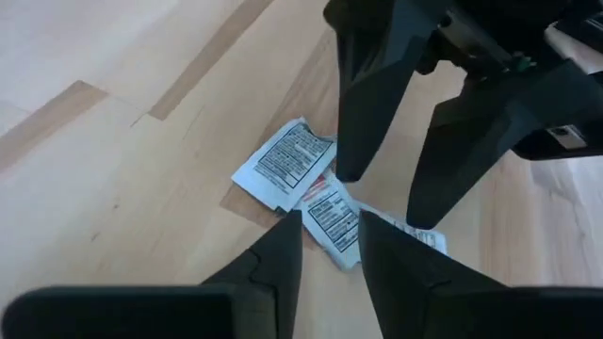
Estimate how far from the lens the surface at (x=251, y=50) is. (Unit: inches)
7.3 in
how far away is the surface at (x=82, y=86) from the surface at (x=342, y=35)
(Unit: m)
0.120 m
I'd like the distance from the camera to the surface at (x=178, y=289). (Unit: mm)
36 mm
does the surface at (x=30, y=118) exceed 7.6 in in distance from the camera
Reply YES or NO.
NO
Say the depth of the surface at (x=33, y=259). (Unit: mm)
103 mm
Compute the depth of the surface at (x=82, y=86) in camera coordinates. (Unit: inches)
5.5 in
